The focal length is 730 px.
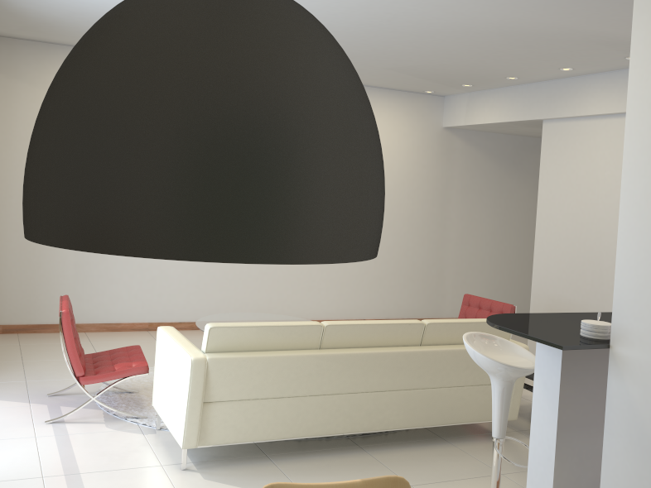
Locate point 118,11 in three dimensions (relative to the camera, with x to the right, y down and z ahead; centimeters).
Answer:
(-31, -35, 108)

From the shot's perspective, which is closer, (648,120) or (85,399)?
(648,120)

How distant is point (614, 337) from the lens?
10.6 ft

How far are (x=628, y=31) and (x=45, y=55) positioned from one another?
19.3 feet

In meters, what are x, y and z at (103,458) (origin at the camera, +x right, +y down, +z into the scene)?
(-1.41, 1.36, 4.76)

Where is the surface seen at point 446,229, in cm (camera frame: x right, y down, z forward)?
(170, -21, 1027)

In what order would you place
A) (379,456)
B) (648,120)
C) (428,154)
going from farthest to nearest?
(428,154)
(379,456)
(648,120)

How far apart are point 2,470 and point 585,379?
3383 mm

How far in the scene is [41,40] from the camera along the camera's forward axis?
7.77 m

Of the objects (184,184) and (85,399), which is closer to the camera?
(184,184)

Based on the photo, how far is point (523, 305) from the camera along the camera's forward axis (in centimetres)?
1097

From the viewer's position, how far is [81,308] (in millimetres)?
8319

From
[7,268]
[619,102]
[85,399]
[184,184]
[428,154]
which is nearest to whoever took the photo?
[184,184]

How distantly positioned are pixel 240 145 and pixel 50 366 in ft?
21.3

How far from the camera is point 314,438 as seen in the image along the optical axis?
540 cm

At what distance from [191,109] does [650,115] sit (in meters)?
2.63

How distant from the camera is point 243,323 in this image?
15.3ft

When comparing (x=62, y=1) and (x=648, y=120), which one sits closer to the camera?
(x=648, y=120)

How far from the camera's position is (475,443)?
218 inches

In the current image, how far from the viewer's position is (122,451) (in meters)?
4.91

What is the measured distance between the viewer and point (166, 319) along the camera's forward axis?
344 inches

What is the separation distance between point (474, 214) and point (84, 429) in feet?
21.9

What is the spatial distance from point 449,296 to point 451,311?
8.7 inches
